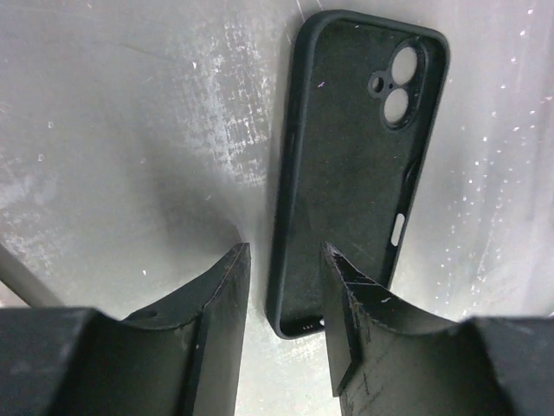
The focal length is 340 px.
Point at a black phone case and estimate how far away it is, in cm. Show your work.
Position in the image: (351, 168)
Edge pixels: (313, 331), (379, 18)
Size in the image = √((379 − 313)² + (331 − 18)²) = 320 px
Real size ≈ 15.2 cm
Depth = focal length × real size ÷ size in the image = 340 × 15.2 ÷ 320 = 16.1 cm
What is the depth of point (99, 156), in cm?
11.1
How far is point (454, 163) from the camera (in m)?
0.201
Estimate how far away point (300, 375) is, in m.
0.211
